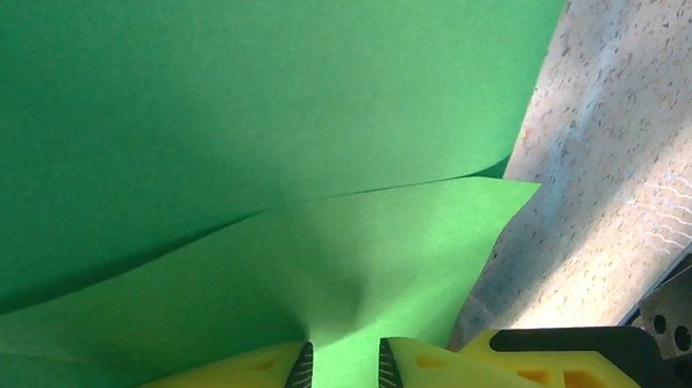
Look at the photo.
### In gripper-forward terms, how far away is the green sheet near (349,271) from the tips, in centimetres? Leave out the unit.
0.7

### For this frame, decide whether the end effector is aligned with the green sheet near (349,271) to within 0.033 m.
yes

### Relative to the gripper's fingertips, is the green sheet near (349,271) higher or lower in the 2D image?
higher

